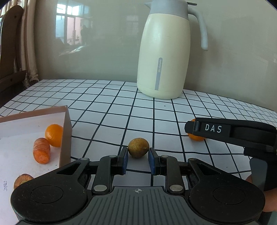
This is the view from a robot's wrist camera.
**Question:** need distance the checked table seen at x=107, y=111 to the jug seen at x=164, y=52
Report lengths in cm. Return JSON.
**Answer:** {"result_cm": 18}

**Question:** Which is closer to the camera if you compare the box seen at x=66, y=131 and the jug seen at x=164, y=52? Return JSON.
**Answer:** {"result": "box"}

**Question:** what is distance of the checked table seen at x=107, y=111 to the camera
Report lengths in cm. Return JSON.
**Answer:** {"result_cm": 26}

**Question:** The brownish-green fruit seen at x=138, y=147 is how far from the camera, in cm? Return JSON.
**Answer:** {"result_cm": 14}

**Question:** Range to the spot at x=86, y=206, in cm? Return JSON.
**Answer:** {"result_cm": 5}

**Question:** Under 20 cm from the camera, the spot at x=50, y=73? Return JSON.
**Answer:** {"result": false}

